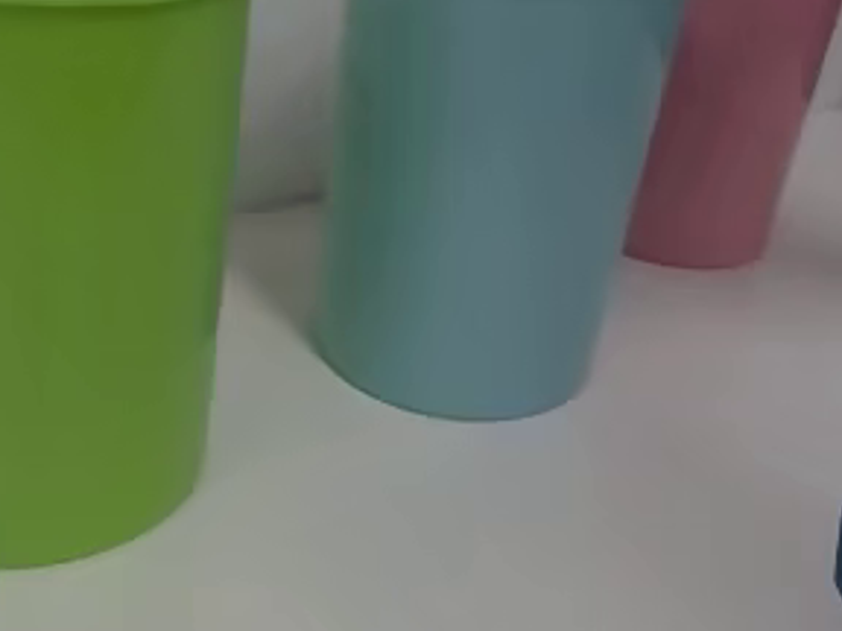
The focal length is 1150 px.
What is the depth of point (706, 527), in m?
0.476
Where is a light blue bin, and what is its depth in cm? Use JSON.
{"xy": [492, 127], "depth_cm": 45.6}
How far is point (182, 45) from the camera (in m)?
0.351
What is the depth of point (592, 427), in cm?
53.3
